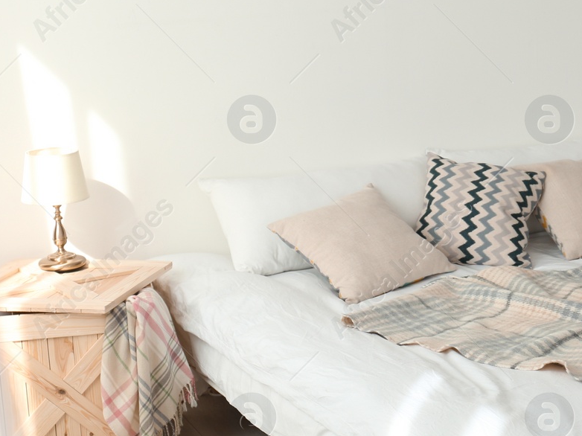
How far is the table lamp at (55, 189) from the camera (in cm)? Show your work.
Edge pixels: (54, 147), (54, 272)
Real size ≈ 37.3 cm
Apparent size = 272 − 147 = 125 px
Focal length ≈ 970 px
Depth = focal length × real size / apparent size = 970 × 37.3 / 125 = 289.4 cm
